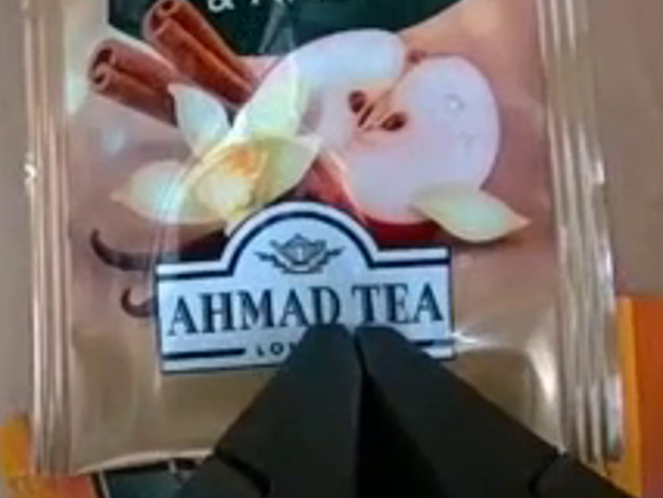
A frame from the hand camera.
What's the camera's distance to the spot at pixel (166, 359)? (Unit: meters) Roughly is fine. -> The range from the camera to the spot at pixel (166, 359) is 0.10 meters.
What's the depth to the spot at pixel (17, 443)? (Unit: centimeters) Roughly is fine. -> The spot at pixel (17, 443) has a depth from the camera of 10 centimeters.
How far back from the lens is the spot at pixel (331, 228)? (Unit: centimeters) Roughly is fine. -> The spot at pixel (331, 228) lies at roughly 10 centimeters from the camera.
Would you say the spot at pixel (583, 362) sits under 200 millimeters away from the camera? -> Yes.
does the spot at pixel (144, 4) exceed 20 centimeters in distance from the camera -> No.
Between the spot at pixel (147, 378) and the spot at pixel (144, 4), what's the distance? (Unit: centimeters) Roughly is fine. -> As the crow flies, the spot at pixel (147, 378) to the spot at pixel (144, 4) is 4 centimeters.
